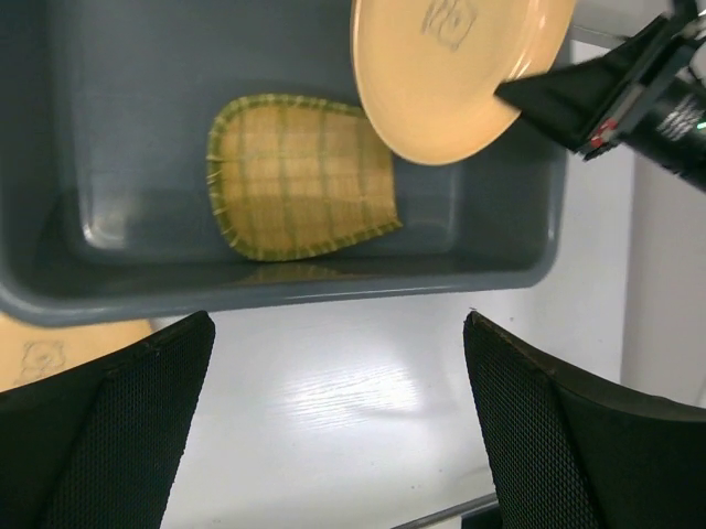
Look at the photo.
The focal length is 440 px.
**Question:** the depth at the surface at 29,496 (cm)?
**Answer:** 6.7 cm

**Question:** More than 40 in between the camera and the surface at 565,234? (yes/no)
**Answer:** no

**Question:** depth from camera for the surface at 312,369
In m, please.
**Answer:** 0.522 m

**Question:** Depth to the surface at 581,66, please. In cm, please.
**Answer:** 33.0 cm

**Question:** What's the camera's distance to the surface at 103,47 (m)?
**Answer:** 0.394 m

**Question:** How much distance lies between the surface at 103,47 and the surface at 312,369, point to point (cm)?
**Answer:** 39.4 cm

